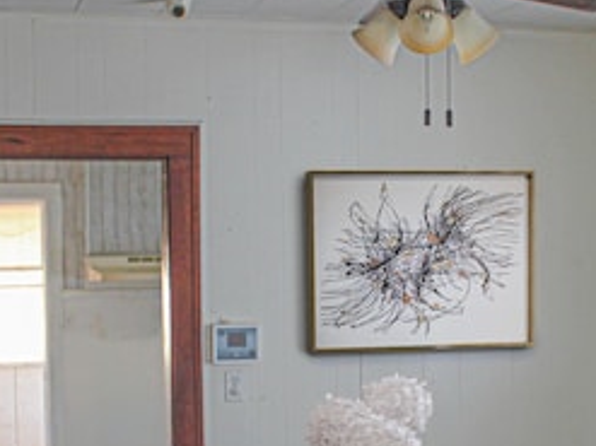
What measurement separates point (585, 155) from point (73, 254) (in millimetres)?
3286

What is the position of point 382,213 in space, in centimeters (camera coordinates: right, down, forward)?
(30, -3, 472)

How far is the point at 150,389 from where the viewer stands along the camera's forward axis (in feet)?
23.3

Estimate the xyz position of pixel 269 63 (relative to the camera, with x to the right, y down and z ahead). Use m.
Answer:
(-0.10, -0.55, 4.68)

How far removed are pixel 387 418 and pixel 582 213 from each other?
2.42 meters

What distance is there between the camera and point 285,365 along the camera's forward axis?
4.65 metres

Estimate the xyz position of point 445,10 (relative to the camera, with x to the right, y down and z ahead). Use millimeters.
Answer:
(293, -420, 2661)

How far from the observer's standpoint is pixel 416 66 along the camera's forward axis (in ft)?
15.7

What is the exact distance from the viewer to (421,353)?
4.75 meters

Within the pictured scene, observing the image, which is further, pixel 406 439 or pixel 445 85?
pixel 445 85

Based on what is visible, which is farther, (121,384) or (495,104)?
(121,384)

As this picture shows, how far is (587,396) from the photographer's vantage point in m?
4.92

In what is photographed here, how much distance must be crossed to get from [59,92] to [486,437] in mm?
1951

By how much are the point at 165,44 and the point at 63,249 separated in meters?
2.87

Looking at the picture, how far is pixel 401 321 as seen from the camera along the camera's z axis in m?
4.72

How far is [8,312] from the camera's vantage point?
810cm

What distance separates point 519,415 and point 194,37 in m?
1.80

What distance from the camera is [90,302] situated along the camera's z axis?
7.14 m

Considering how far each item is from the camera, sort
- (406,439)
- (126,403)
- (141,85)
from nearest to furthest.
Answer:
(406,439) < (141,85) < (126,403)

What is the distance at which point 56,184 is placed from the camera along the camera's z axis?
24.3 ft

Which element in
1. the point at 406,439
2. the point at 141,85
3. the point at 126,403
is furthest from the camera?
the point at 126,403

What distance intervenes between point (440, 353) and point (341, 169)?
75 cm

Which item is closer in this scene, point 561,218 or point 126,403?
point 561,218
